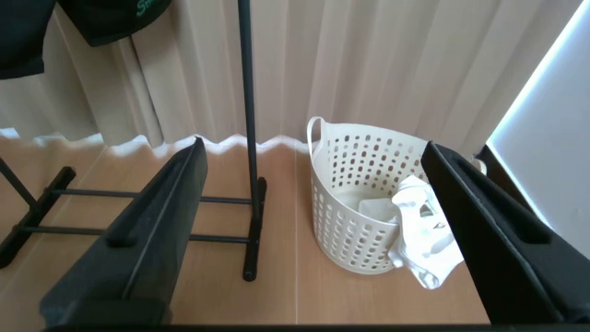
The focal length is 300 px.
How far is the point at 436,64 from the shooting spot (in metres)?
1.080

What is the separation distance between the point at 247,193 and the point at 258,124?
30.6 centimetres

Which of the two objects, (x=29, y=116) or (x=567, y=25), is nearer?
(x=567, y=25)

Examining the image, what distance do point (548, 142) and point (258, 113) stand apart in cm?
106.9

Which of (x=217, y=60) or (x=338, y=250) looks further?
(x=217, y=60)

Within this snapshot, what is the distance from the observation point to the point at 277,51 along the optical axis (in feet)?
3.540

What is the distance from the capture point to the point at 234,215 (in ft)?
3.550

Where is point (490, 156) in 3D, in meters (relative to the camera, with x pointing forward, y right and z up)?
(1.291, 0.873, 0.047)

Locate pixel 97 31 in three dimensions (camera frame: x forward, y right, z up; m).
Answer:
(0.676, -0.450, 0.312)

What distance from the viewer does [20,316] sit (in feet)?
2.646

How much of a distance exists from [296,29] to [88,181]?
995 mm

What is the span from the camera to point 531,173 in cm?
108.4

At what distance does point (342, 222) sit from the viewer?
0.763m

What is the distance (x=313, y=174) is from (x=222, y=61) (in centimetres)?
61.9

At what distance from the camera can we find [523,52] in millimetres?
1043

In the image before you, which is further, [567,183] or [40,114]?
[40,114]

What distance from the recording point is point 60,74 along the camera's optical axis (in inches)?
43.36

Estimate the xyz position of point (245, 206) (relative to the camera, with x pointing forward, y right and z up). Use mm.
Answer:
(1118, -175, -147)

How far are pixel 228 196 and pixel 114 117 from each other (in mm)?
587

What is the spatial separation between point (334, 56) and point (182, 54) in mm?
551

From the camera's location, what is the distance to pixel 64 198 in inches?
43.30
